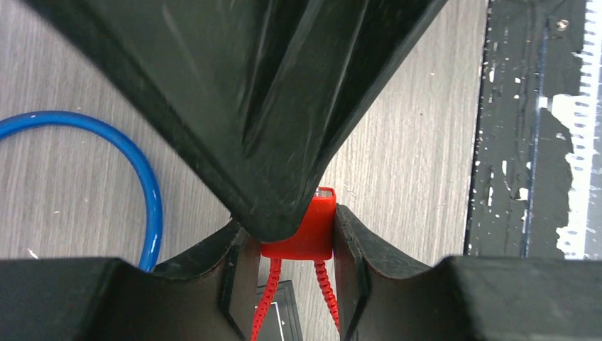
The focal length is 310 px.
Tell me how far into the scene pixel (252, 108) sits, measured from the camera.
6.0cm
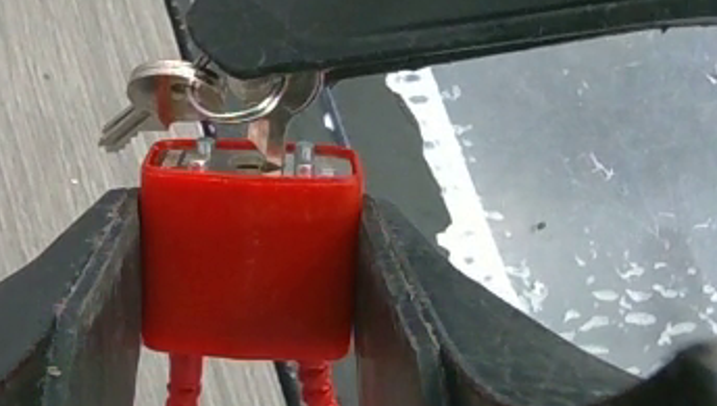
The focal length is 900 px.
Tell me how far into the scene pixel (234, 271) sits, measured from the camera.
13.5cm
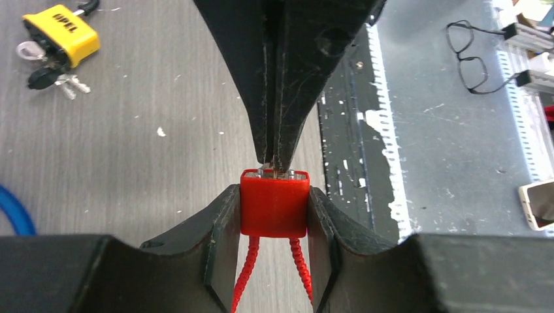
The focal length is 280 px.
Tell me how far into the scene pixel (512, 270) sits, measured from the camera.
3.2cm
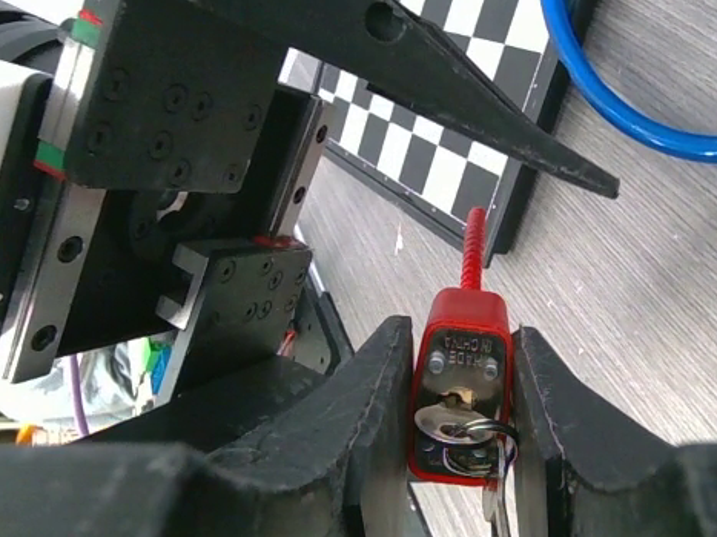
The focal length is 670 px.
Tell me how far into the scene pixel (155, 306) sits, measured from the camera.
18.4cm
